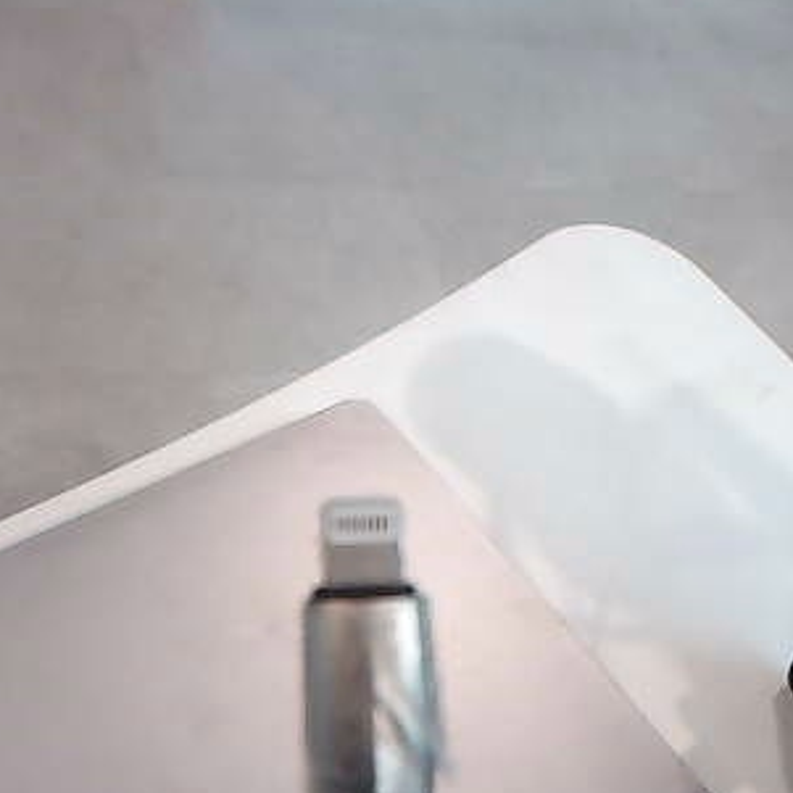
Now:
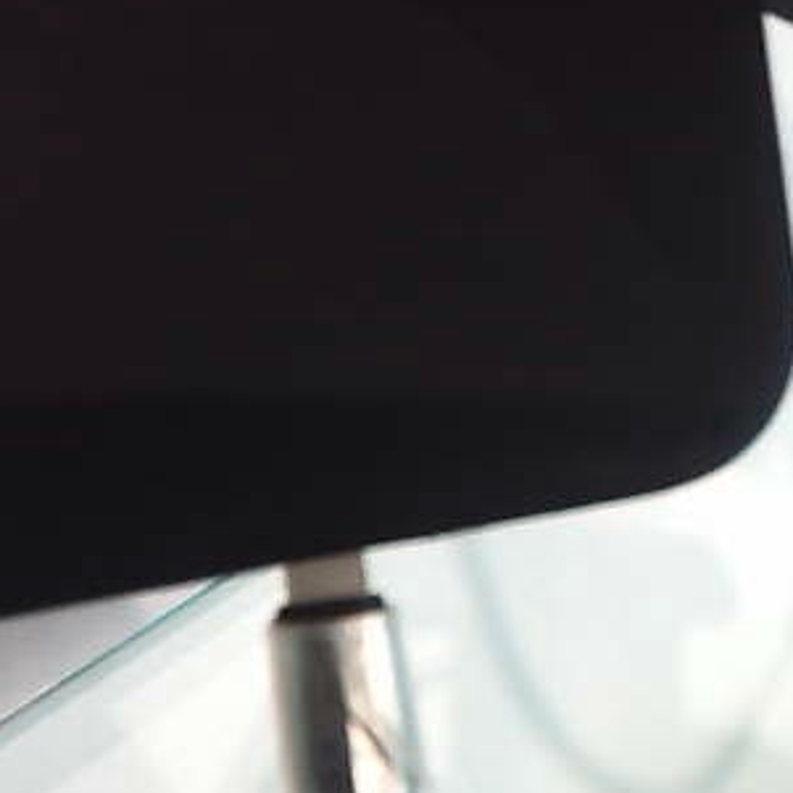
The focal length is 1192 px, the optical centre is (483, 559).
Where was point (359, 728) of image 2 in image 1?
moved
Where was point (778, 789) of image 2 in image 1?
out of view
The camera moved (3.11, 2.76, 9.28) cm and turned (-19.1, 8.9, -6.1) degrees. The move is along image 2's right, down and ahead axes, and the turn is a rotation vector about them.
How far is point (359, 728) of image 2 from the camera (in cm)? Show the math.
In image 1: it moved, so can't triangulate
Estimated depth ≈ 9.3 cm
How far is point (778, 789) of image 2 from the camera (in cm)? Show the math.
In image 1: out of view, so can't triangulate
Estimated depth ≈ 32.1 cm
